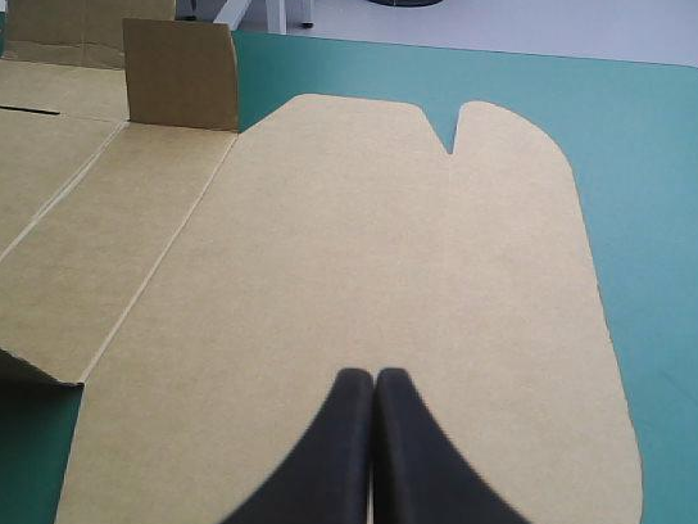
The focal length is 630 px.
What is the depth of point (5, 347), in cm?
34.1
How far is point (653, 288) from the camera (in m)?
0.414
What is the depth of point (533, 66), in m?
0.690
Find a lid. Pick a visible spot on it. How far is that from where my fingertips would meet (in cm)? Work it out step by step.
Where the fingertips would meet: at (372, 413), depth: about 12.2 cm
Lid: at (380, 225), depth: about 44.9 cm
Forward = object depth - fingertip depth = 44.9 - 12.2 = 32.7 cm
Right of the fingertips: about 0.9 cm
Down from the fingertips: about -4.7 cm
Straight-line distance = sqrt(forward^2 + right^2 + down^2) = sqrt(32.7^2 + 0.9^2 + (-4.7)^2) = 33.0 cm
